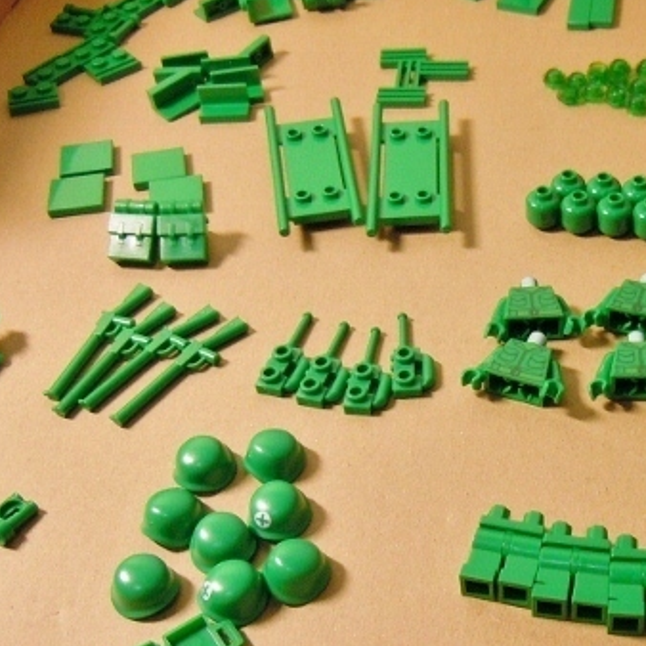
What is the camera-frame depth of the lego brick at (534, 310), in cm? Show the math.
Edge pixels: (485, 328), (584, 325)
Real size across the view: about 2.7 cm
Size in the image = sqrt((584 - 485)^2 + (328 - 325)^2) = 99 px
Focal length: about 1060 px
Depth = focal length * real size / size in the image = 1060 * 2.7 / 99 = 28.9 cm
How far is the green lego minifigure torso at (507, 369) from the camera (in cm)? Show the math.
Edge pixels: (460, 379), (563, 379)
Real size across the view: about 2.6 cm
Size in the image = 563 - 460 = 103 px
Depth = focal length * real size / size in the image = 1060 * 2.6 / 103 = 26.8 cm
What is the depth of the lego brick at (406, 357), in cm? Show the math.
Edge pixels: (405, 313), (405, 398)
Real size across the view: about 2.2 cm
Size in the image = 398 - 313 = 85 px
Depth = focal length * real size / size in the image = 1060 * 2.2 / 85 = 27.4 cm
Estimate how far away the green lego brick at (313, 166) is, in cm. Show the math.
Edge pixels: (270, 106), (286, 235)
Real size across the view: about 3.9 cm
Size in the image = sqrt((286 - 270)^2 + (235 - 106)^2) = 130 px
Depth = focal length * real size / size in the image = 1060 * 3.9 / 130 = 31.8 cm
